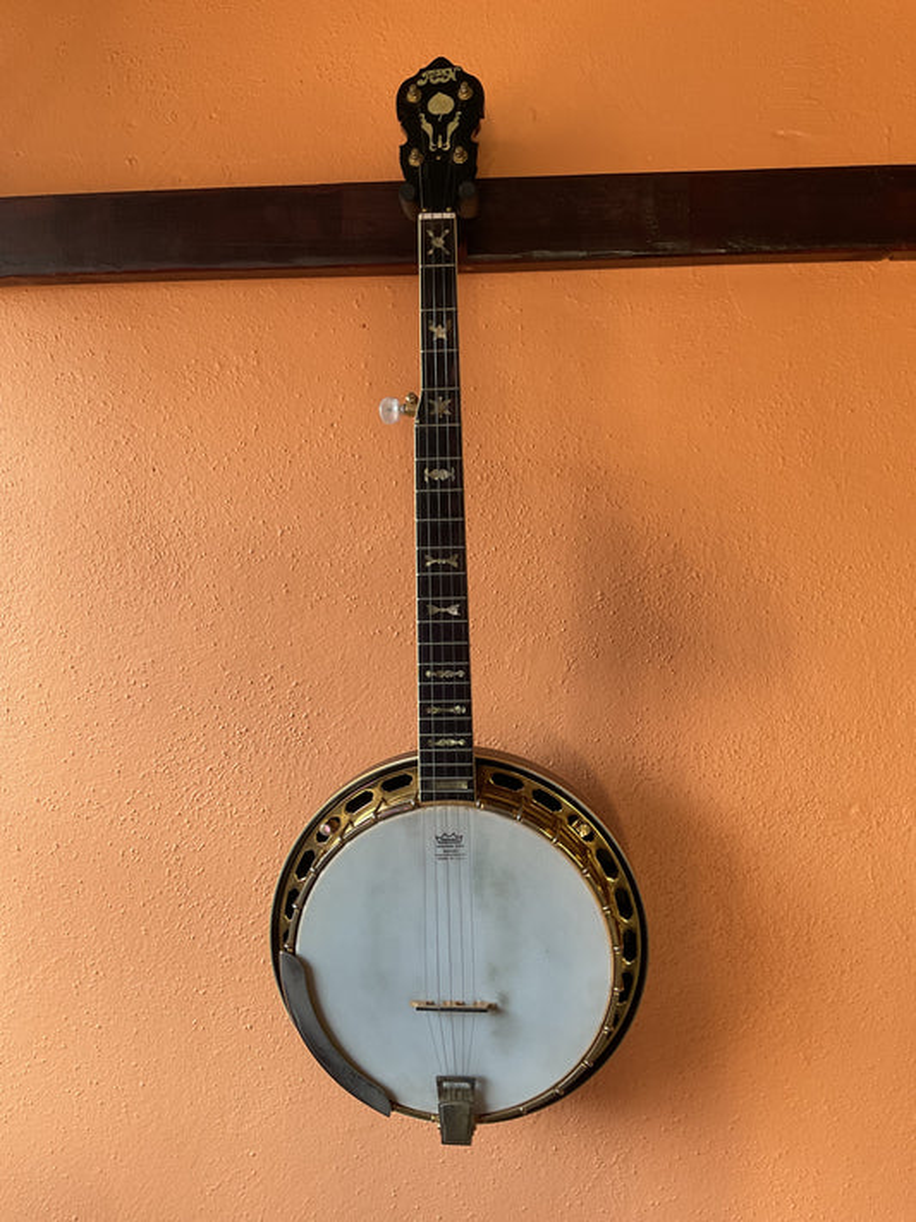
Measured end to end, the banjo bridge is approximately 0.07 m.
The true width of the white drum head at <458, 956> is 0.28 m.
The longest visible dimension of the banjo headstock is 0.13 m.
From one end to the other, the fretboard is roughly 0.50 m.
